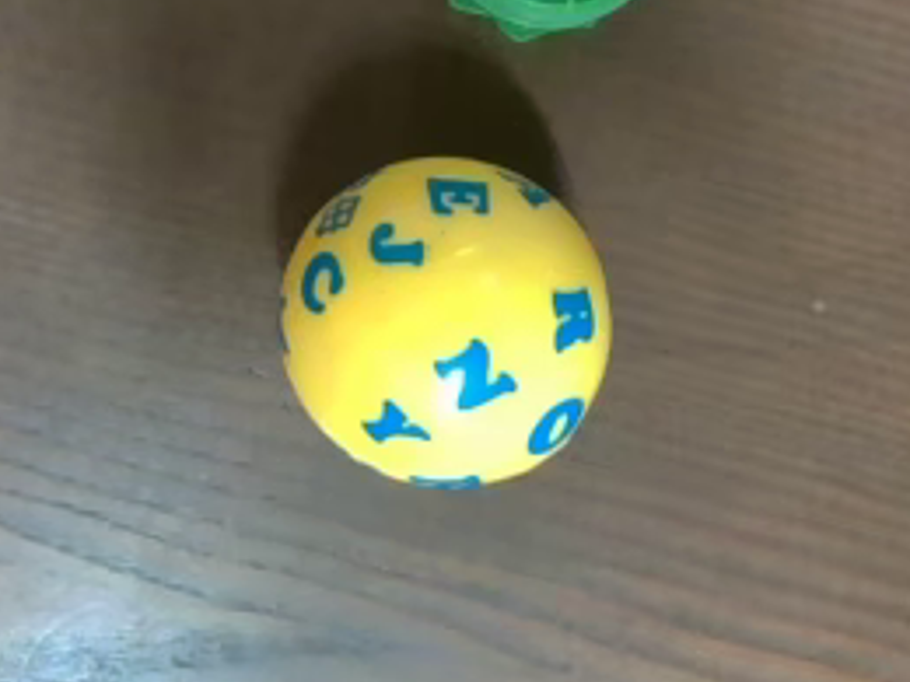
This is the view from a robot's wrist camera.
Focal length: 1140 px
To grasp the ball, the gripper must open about 62 millimeters.
